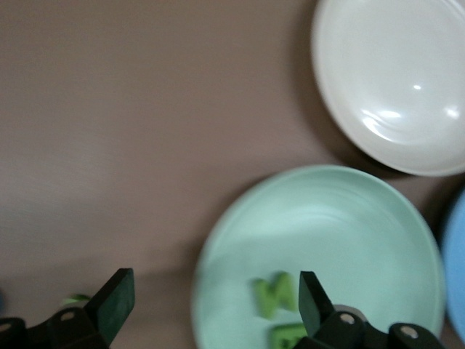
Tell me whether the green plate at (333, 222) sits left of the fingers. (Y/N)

N

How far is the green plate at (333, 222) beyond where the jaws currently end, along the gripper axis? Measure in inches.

2.8 inches

